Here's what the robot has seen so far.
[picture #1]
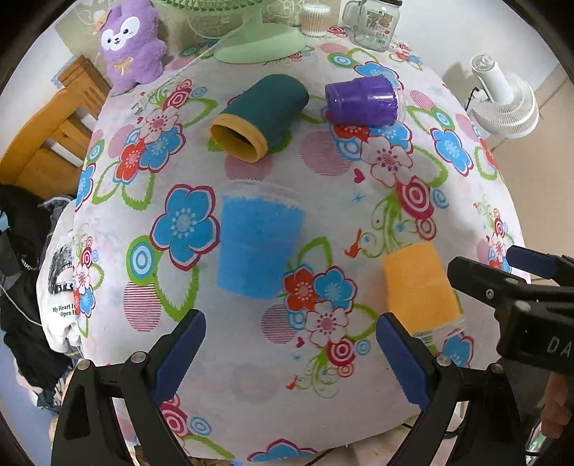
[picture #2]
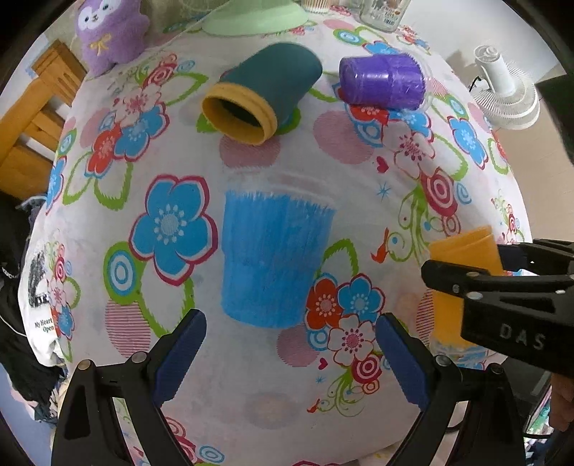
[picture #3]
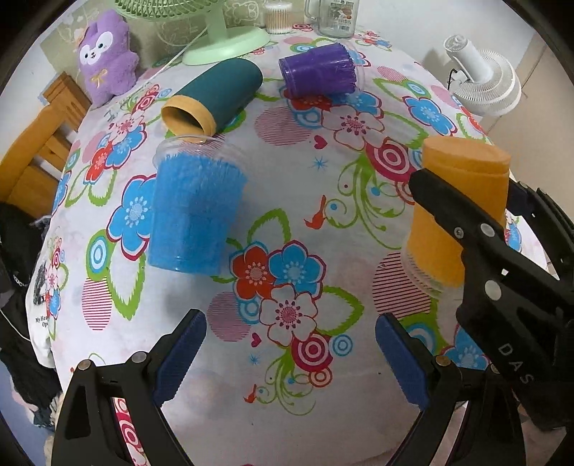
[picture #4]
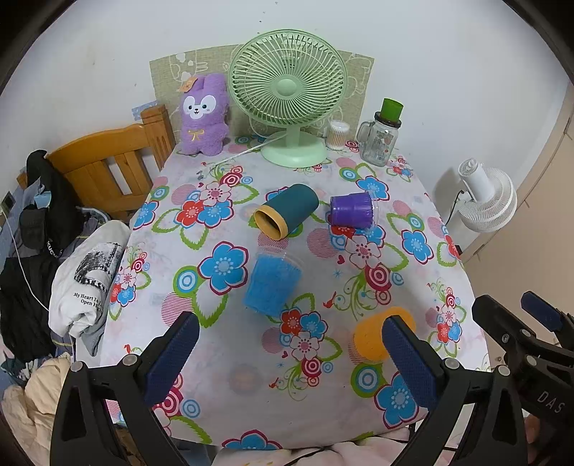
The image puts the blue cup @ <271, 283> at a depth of 11.1 inches.
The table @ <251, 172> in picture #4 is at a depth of 19.5 inches.
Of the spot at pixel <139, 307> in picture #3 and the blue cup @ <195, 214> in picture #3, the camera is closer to the blue cup @ <195, 214> in picture #3.
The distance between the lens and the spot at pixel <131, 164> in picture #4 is 22.4 inches.
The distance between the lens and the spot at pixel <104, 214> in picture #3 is 7.4 inches.
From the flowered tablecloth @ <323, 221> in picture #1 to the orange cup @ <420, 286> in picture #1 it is 4.4 inches.
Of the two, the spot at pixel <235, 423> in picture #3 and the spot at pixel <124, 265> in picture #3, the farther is the spot at pixel <124, 265> in picture #3.
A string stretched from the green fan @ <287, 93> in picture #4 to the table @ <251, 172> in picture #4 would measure 8.5 inches.
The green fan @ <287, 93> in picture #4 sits 12.6 inches from the camera.
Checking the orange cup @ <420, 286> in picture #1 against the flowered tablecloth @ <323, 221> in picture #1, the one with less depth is the orange cup.
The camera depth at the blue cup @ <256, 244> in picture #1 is 6.1 inches.
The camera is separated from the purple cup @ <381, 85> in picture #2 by 5.9 inches.
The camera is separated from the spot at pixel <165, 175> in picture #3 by 4.6 inches.
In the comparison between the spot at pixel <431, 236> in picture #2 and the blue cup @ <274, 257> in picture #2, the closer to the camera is the blue cup @ <274, 257> in picture #2.
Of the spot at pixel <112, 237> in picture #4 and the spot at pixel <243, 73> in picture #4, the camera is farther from the spot at pixel <112, 237> in picture #4.
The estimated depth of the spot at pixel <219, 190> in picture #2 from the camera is 6.8 inches.
